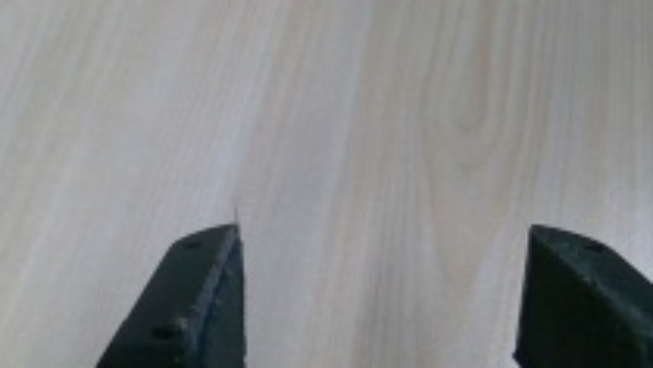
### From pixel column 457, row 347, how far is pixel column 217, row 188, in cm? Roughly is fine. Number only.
8

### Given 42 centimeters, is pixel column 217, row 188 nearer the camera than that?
yes

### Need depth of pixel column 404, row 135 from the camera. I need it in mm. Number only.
206

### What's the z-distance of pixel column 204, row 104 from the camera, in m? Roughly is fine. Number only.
0.22

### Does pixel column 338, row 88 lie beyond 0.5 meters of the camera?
no

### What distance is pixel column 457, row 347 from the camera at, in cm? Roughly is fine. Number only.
17

